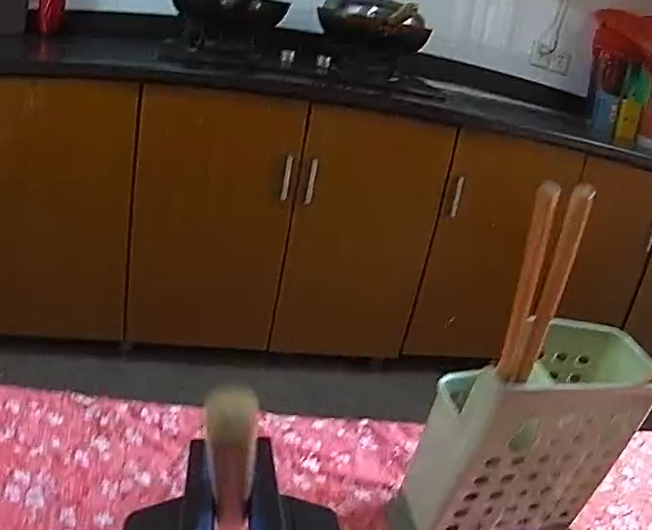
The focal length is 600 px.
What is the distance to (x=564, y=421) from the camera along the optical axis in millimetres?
299

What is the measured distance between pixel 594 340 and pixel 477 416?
11.4 centimetres

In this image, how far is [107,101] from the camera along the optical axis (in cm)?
120.8

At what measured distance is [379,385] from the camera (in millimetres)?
1634

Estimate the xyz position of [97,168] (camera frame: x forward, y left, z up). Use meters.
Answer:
(1.263, 0.505, 0.224)

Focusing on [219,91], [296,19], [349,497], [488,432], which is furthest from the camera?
[296,19]

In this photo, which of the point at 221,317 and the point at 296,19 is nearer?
the point at 221,317

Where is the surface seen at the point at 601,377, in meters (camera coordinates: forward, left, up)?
(0.354, -0.180, -0.068)

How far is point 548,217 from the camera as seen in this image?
204 millimetres

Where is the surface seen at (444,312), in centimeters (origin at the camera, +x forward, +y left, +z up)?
(165.9, -33.4, -12.9)

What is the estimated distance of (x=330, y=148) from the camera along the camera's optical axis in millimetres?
1375

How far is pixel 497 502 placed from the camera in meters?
0.321

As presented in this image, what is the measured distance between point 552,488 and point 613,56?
79.46 inches

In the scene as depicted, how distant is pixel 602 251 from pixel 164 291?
49.73 inches

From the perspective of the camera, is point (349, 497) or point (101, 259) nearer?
point (349, 497)

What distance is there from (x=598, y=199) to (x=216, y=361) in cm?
117.3

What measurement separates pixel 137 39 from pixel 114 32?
0.332 feet

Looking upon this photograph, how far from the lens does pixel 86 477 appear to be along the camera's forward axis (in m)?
0.334

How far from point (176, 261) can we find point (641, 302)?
4.842 ft

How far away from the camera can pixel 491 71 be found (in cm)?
196.0

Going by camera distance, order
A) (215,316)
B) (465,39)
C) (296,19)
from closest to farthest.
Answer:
1. (215,316)
2. (296,19)
3. (465,39)

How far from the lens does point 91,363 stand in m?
1.436

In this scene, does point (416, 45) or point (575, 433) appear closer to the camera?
point (575, 433)
